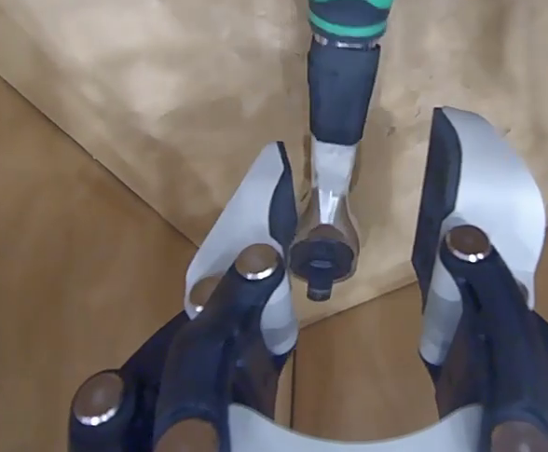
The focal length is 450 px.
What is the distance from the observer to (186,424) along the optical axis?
7.5cm

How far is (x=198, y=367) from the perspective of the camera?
8.1cm

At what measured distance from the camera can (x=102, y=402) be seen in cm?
8.5

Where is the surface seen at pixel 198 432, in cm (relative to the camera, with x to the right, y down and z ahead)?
(-1.0, 2.8, 7.5)

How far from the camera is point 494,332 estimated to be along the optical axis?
0.07m

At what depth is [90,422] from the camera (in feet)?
0.27

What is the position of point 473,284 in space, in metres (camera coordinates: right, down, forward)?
(0.036, 0.012, 0.082)

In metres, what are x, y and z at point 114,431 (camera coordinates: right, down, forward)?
(-0.023, 0.030, 0.082)

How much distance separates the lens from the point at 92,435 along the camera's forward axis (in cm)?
8.3

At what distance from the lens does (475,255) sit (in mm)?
84

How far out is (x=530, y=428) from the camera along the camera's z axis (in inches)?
2.55

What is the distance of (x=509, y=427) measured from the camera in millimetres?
65
